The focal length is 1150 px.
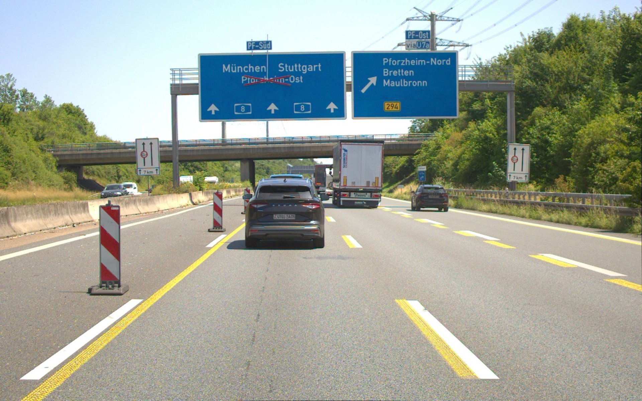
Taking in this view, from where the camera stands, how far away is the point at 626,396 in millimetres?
8245

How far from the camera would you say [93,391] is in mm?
8313

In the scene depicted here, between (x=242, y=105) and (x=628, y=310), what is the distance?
59433mm

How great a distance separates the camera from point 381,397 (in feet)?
26.7

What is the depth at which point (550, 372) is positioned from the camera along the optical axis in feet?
30.6

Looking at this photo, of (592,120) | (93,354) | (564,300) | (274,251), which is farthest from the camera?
(592,120)

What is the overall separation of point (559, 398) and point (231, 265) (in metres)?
13.2

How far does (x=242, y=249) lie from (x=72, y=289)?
938 cm

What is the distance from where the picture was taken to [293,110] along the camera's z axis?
2851 inches

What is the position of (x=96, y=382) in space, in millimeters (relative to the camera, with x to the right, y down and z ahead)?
(-1686, 1401, 8683)

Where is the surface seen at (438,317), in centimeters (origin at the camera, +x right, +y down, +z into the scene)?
(136, 136, 1300)

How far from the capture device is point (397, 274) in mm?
18847

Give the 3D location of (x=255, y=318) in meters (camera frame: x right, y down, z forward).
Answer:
(-0.70, 1.35, 12.70)

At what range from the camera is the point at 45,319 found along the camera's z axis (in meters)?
12.5

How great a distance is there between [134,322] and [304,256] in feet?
35.5

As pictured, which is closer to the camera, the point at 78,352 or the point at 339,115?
the point at 78,352

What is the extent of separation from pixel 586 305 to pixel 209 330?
209 inches

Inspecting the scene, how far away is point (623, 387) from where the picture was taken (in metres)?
8.67

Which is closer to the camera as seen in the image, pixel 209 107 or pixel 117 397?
pixel 117 397

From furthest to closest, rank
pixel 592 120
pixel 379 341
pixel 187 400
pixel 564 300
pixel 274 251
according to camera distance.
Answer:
pixel 592 120, pixel 274 251, pixel 564 300, pixel 379 341, pixel 187 400

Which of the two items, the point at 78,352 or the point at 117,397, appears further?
the point at 78,352

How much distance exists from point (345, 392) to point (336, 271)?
36.7 ft

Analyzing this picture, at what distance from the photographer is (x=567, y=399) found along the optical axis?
807cm
